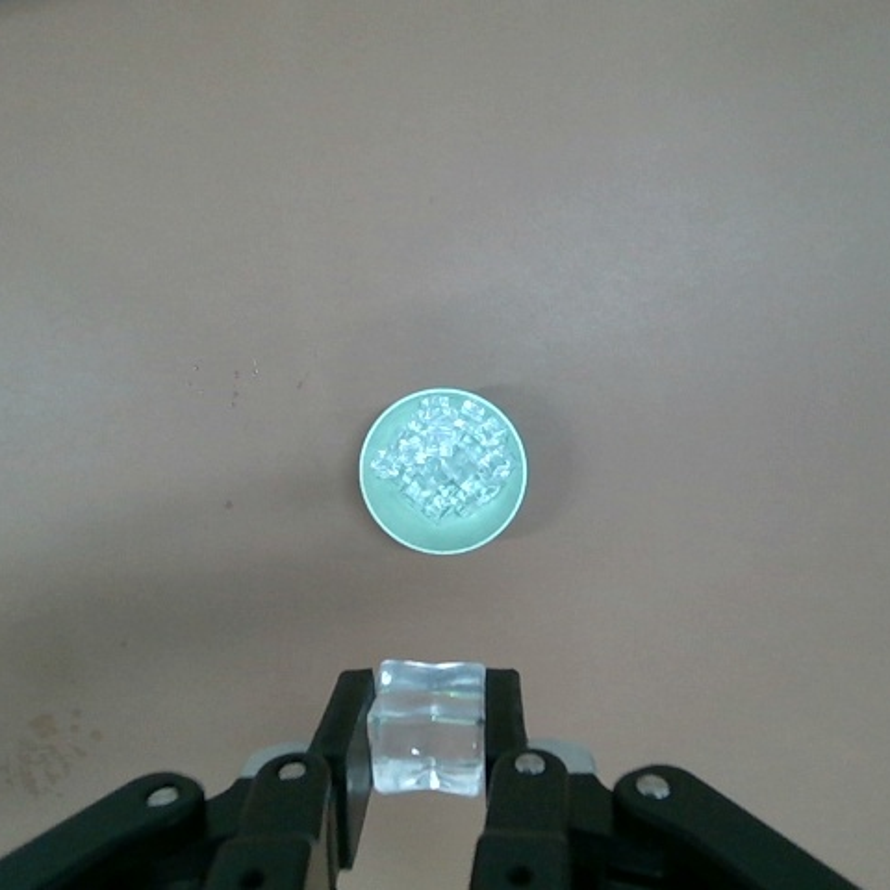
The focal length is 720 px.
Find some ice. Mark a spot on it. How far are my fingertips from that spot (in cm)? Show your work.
Where the fingertips would meet: at (427, 709), depth ≈ 16.4 cm
Ice: at (427, 709), depth ≈ 14.6 cm
Ahead = object depth − fingertip depth = 14.6 − 16.4 = -1.8 cm
Right of the fingertips ≈ 0.1 cm
Down from the fingertips ≈ -0.7 cm
Straight-line distance = √(ahead² + right² + down²) = √((-1.8)² + 0.1² + (-0.7)²) = 1.9 cm
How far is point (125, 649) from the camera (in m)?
0.65
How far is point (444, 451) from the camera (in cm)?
59.8
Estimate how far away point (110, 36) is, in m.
0.59
